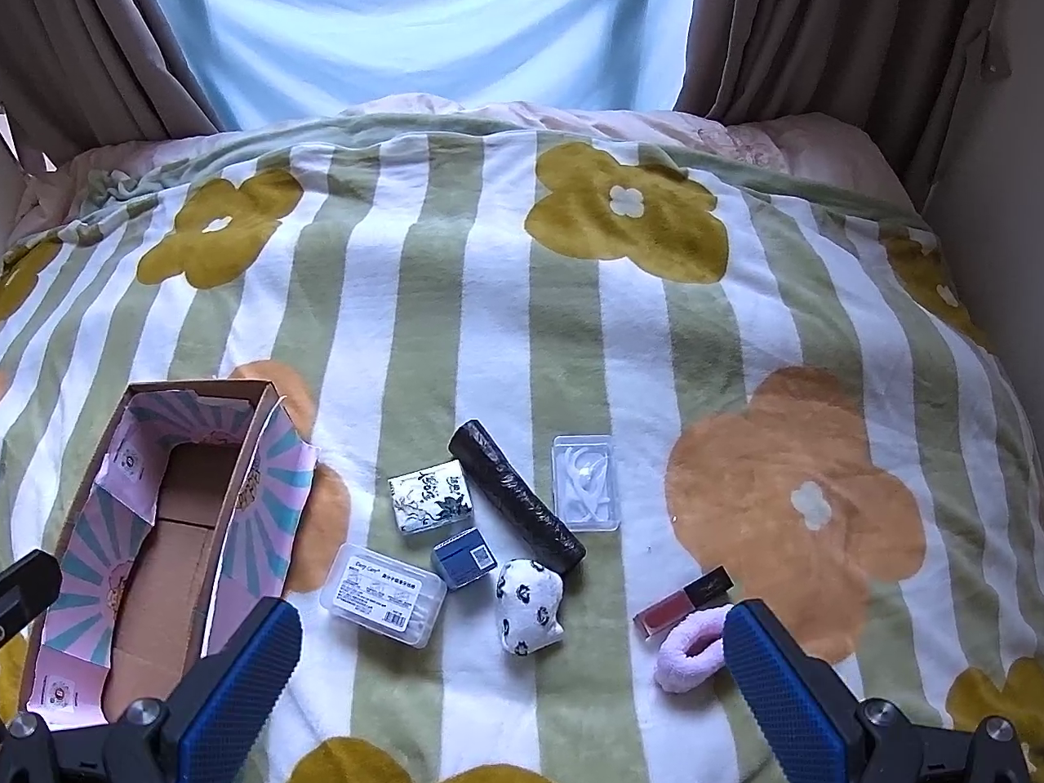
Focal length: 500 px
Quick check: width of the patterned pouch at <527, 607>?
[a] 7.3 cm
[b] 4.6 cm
b
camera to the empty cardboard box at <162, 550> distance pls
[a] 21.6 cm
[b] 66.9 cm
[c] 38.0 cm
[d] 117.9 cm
c
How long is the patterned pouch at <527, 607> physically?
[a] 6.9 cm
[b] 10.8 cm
a
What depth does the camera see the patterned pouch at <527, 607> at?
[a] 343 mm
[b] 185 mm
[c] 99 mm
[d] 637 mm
a
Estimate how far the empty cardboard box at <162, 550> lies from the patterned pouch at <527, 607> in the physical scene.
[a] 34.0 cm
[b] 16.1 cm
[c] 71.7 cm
a
